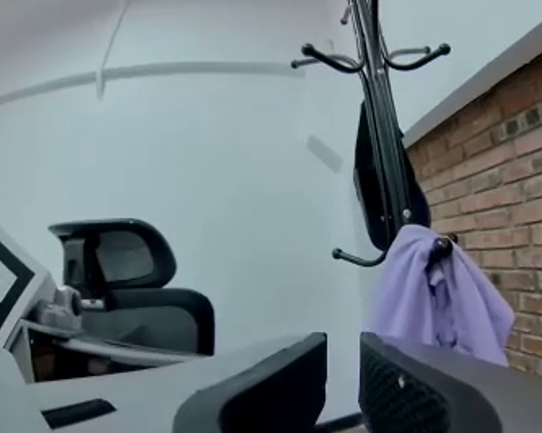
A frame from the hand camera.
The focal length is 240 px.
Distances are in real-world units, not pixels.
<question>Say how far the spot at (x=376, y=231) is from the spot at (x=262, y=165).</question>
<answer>100.2 centimetres</answer>
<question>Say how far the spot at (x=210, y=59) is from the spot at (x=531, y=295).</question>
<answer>178.4 centimetres</answer>
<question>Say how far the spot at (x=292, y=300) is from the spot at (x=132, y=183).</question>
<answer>101.1 centimetres</answer>
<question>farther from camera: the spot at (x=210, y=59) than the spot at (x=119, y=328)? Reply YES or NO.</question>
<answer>YES</answer>
